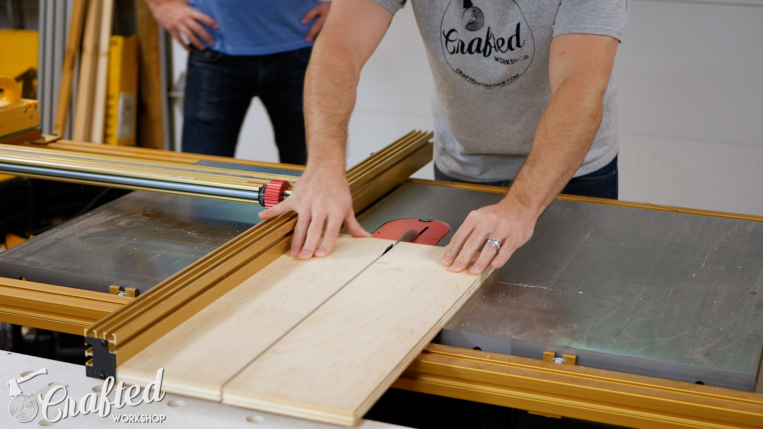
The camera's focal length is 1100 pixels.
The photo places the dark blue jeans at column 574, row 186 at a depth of 224 cm.
